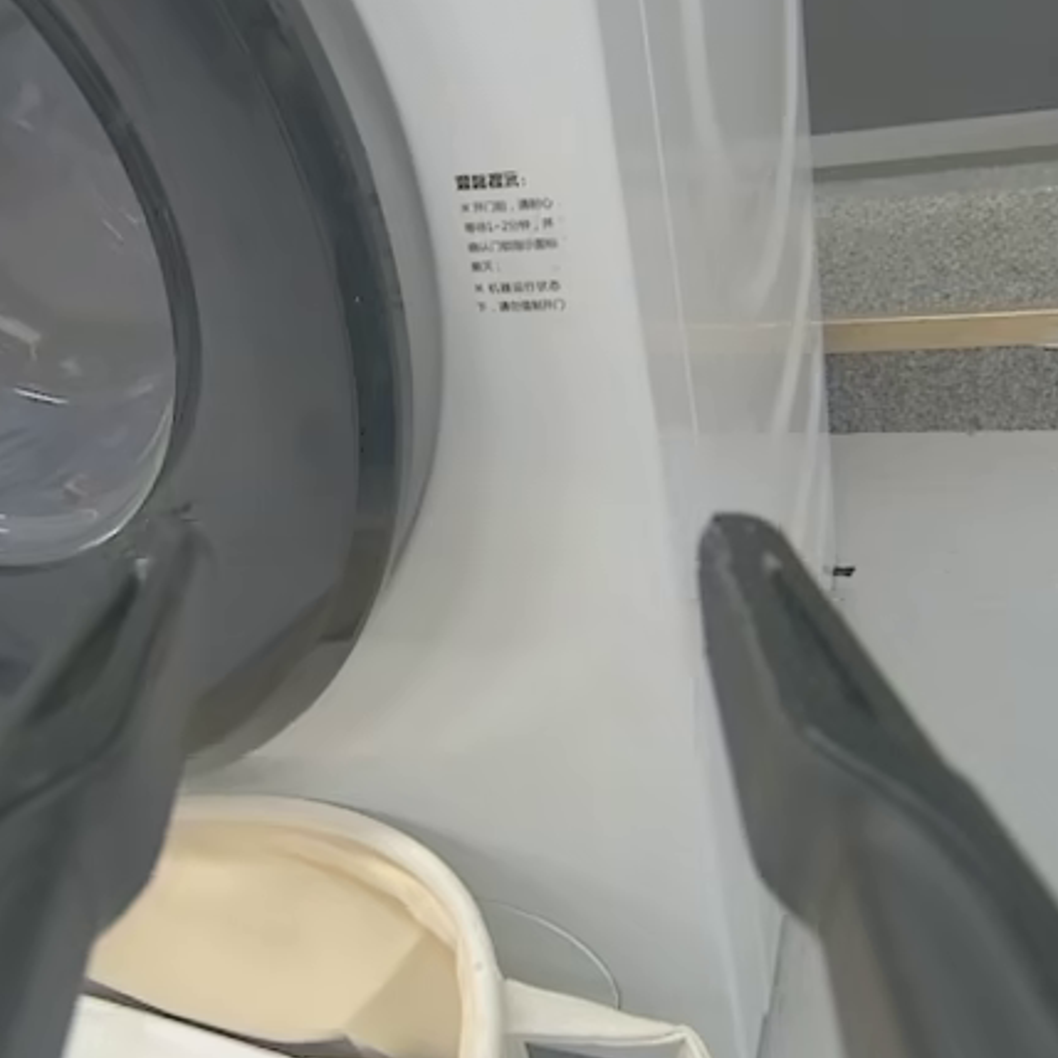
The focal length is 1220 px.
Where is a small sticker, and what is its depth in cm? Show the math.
Pixel: (500, 198)
Endpoints: (507, 169), (516, 317)
Size in the image = sqrt((516 - 507)^2 + (317 - 169)^2) = 148 px
Real size: about 4.9 cm
Distance from the camera = focal length * real size / size in the image = 1220 * 4.9 / 148 = 40.4 cm
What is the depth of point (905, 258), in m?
1.11
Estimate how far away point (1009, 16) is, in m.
1.17
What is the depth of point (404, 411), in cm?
39.1
